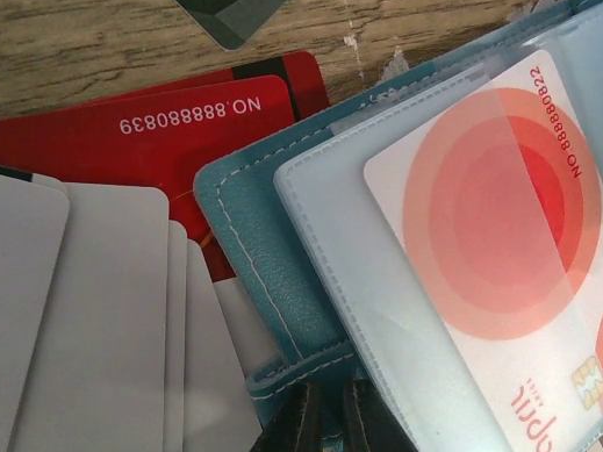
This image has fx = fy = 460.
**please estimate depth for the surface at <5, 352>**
0.082 m

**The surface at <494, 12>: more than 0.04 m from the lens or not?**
Yes

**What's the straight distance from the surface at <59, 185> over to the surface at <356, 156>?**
0.053 m

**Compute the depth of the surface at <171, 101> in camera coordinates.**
0.090 m

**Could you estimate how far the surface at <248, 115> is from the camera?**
0.094 m

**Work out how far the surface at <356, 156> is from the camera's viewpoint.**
0.085 m

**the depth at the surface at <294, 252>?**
0.087 m

